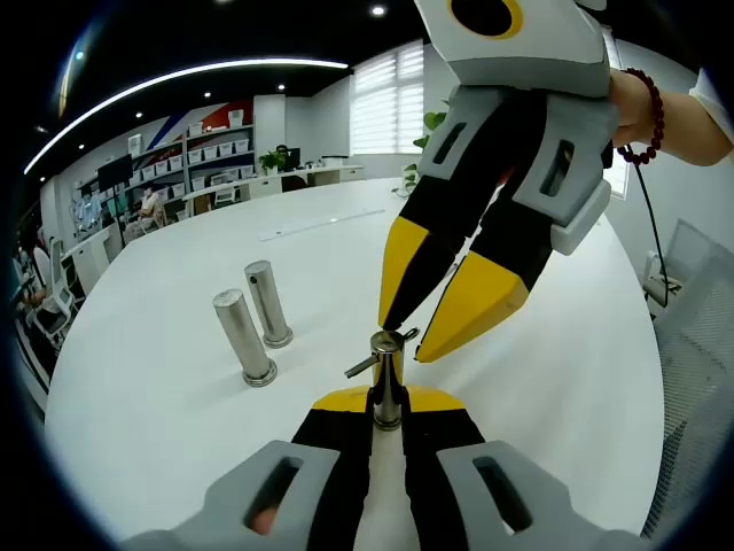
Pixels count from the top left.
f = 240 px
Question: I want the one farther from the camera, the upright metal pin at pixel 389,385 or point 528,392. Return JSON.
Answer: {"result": "point 528,392"}

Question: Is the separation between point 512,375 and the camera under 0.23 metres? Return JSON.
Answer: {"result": true}

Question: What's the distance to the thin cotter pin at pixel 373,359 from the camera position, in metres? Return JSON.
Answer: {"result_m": 0.095}

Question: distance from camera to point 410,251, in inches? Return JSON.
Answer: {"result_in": 3.7}

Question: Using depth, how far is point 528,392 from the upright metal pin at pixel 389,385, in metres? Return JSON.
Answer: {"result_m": 0.102}

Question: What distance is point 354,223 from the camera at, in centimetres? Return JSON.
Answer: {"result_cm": 46.5}

